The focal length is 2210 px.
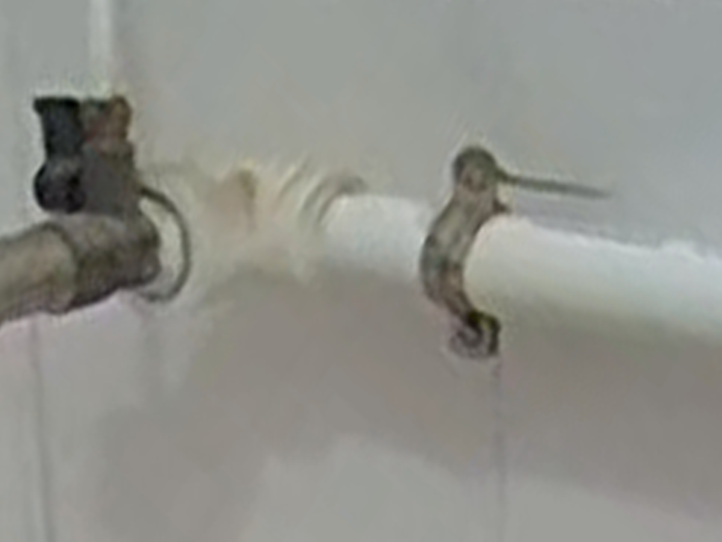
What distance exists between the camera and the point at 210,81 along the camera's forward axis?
0.620 meters

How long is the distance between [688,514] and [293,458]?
0.438ft

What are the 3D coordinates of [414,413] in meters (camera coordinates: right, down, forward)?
(0.014, 0.037, 0.578)

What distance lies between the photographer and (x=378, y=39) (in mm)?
562

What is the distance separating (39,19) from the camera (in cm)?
67.6

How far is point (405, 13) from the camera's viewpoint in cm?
55.2

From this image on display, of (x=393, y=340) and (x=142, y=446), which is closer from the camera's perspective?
(x=393, y=340)

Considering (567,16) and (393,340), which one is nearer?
(567,16)

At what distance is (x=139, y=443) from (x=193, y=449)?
0.023 meters

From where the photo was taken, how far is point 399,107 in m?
0.564

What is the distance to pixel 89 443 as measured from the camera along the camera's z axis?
0.689 m

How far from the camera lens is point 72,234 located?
20.82 inches

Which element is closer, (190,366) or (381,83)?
(381,83)

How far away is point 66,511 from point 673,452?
0.836ft

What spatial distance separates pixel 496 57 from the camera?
0.534 meters

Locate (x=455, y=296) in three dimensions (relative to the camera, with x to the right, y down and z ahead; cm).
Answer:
(2.2, 0.6, 52.6)

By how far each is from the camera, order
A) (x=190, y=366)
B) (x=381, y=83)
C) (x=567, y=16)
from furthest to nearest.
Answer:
(x=190, y=366) → (x=381, y=83) → (x=567, y=16)

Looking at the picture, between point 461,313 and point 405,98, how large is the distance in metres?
0.065

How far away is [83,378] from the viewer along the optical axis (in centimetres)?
67.8

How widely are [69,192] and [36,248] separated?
0.029m

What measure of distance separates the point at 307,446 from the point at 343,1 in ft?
0.424

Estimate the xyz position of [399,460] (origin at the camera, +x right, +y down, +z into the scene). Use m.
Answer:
(0.010, 0.051, 0.592)

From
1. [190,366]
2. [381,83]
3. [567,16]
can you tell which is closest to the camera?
[567,16]
